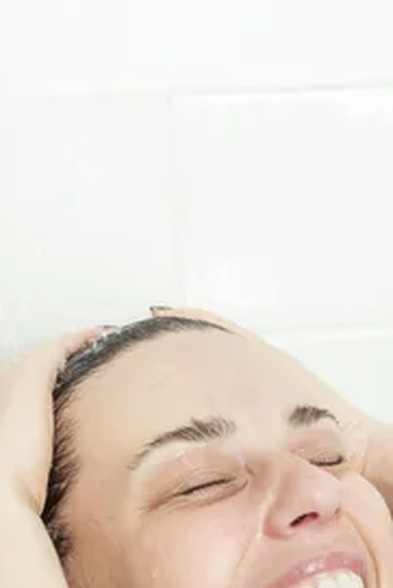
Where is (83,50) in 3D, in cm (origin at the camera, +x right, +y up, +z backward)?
(-9, 20, -130)

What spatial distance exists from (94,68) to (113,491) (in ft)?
1.43

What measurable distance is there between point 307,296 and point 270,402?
34 centimetres

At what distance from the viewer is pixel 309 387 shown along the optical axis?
110 centimetres

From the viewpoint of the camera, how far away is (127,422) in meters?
1.03

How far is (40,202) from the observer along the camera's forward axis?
4.36ft

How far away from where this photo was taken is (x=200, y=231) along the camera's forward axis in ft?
4.41

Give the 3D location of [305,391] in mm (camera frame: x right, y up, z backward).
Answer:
(74, -66, -1074)

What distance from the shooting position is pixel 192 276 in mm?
1351

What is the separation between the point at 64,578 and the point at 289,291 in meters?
0.46

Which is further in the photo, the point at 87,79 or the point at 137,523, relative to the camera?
the point at 87,79

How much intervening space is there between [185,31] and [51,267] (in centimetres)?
23

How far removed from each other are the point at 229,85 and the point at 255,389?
370 millimetres

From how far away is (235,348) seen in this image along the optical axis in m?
1.07

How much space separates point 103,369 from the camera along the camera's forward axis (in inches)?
42.3

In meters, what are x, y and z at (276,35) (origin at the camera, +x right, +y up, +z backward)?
(0.07, 0.22, -1.32)

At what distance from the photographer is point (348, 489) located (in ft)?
3.36

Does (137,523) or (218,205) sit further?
(218,205)

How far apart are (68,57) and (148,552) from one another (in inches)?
19.3

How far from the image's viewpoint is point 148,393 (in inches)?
40.6

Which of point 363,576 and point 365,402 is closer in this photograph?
point 363,576
